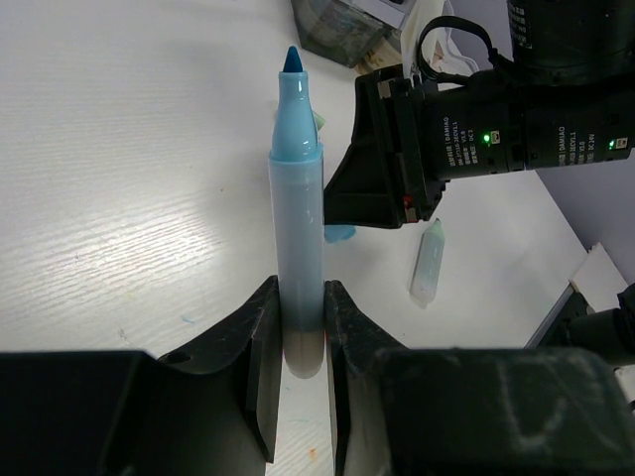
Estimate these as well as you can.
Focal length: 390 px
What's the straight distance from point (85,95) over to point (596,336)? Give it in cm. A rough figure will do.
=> 53cm.
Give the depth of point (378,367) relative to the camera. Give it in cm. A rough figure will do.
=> 3cm.
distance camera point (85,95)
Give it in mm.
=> 252mm.
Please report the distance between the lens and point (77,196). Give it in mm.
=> 224mm.
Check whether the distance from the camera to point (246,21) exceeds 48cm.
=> No.
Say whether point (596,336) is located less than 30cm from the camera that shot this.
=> No.
